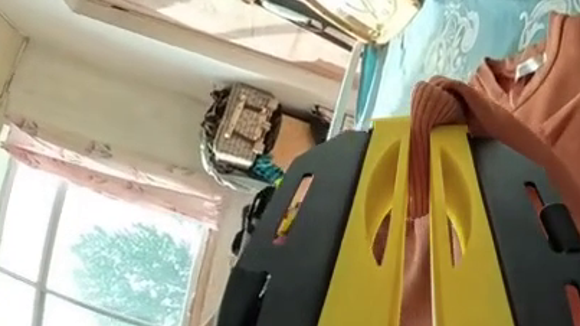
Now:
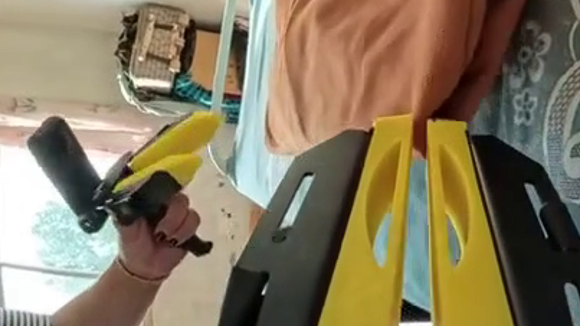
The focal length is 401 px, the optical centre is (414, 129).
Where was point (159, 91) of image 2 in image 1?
[238, 167]
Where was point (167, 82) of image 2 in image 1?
[248, 161]
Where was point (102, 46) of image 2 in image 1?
[189, 113]
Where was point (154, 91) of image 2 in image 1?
[234, 166]
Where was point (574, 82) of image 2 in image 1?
out of view
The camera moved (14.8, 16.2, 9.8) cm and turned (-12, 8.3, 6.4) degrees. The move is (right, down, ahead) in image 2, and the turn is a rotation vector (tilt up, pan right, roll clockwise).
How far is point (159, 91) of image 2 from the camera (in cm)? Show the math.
Same point in image 1: (238, 167)
Lens distortion: too large to triangulate
Depth by eye ≈ 277.2 cm
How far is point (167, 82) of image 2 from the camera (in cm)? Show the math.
Same point in image 1: (248, 161)
Lens distortion: too large to triangulate
Depth by eye ≈ 266.7 cm
